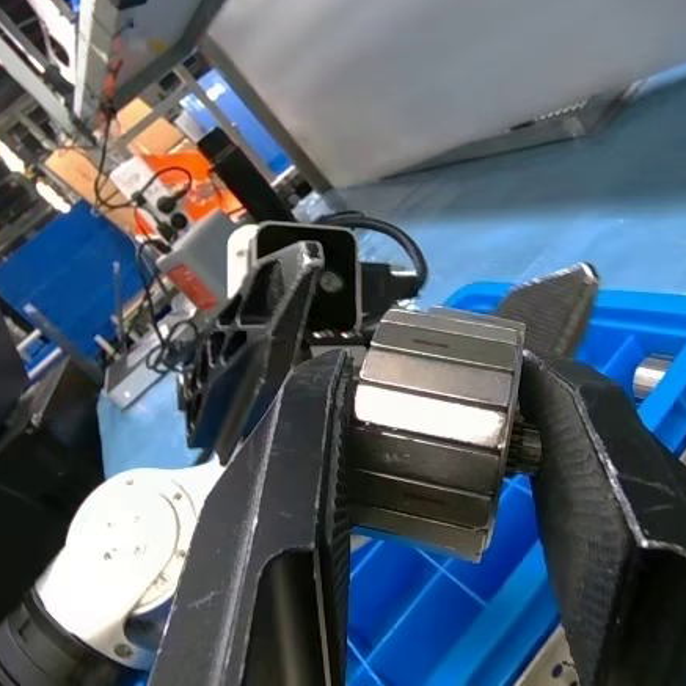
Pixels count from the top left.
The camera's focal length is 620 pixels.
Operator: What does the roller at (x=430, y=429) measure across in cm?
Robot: 2.1 cm
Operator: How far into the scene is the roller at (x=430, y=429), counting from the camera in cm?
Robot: 8.4 cm
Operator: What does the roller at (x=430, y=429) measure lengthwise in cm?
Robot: 3.5 cm
